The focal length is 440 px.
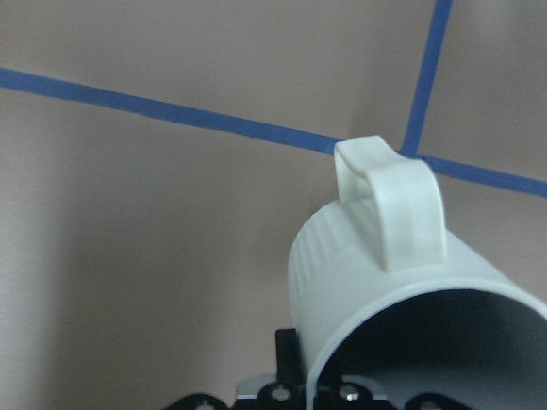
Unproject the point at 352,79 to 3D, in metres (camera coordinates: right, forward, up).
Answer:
(0.045, 0.248, 0.071)

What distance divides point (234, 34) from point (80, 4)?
8.0 centimetres

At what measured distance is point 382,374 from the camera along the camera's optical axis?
0.194 meters

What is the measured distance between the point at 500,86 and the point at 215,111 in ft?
0.559

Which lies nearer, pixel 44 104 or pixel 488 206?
pixel 44 104

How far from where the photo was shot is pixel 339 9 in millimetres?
244

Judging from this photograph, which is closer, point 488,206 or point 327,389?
point 327,389

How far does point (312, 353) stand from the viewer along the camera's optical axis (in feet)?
0.431

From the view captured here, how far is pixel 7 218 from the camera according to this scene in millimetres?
224

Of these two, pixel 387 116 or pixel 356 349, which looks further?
pixel 387 116

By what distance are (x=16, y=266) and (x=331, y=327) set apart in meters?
0.179

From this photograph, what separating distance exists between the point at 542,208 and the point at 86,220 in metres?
0.269

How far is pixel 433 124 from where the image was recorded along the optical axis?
0.846 feet

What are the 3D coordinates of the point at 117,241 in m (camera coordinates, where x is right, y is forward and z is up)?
(-0.084, 0.233, -0.020)

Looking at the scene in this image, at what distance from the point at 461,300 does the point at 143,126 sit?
176 mm

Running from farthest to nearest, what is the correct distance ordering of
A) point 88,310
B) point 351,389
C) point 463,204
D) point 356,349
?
1. point 463,204
2. point 88,310
3. point 356,349
4. point 351,389

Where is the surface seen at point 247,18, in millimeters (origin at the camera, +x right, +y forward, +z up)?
(-14, 236, 101)

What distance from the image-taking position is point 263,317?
249 millimetres

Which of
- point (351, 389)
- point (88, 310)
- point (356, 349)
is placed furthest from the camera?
point (88, 310)

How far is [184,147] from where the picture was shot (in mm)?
236

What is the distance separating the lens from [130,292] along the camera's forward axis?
0.236 metres

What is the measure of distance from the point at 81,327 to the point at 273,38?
0.617 feet

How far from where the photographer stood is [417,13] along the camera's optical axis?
251 mm
